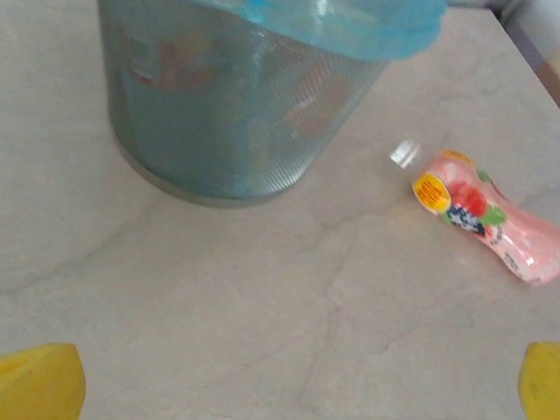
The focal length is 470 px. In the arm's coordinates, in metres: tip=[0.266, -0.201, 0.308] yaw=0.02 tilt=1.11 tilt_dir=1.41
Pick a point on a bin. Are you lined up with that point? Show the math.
Bin: pixel (221, 105)
Going straight down, the gripper lands: below the image
Gap right in the image ≈ -0.005 m
Gap up in the image ≈ 0.204 m
Image right, in the arm's axes = (cos(yaw), sin(yaw)) = (cos(0.02), sin(0.02)) = (1.000, 0.020)
Image up, in the arm's axes = (-sin(yaw), cos(yaw)) = (-0.020, 1.000)
Move = gap right × image right + gap up × image up = -0.005 × (1.000, 0.020) + 0.204 × (-0.020, 1.000) = (-0.009, 0.204) m
Target = tip + move = (0.266, -0.201) + (-0.009, 0.204) = (0.257, 0.003) m
Distance to move = √((-0.009)² + 0.204²) = 0.204 m
Lined up (within 0.02 m)? 0.204 ≥ 0.02, so no
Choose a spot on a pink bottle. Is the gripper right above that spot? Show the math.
Pink bottle: pixel (491, 227)
Going straight down, the gripper lands: below the image
Gap right in the image ≈ 0.287 m
Gap up in the image ≈ 0.218 m
Image right, in the arm's axes = (cos(yaw), sin(yaw)) = (cos(0.02), sin(0.02)) = (1.000, 0.020)
Image up, in the arm's axes = (-sin(yaw), cos(yaw)) = (-0.020, 1.000)
Move = gap right × image right + gap up × image up = 0.287 × (1.000, 0.020) + 0.218 × (-0.020, 1.000) = (0.283, 0.224) m
Target = tip + move = (0.266, -0.201) + (0.283, 0.224) = (0.549, 0.023) m
Distance to move = √(0.283² + 0.224²) = 0.361 m
Lined up (within 0.02 m)? 0.361 ≥ 0.02, so no
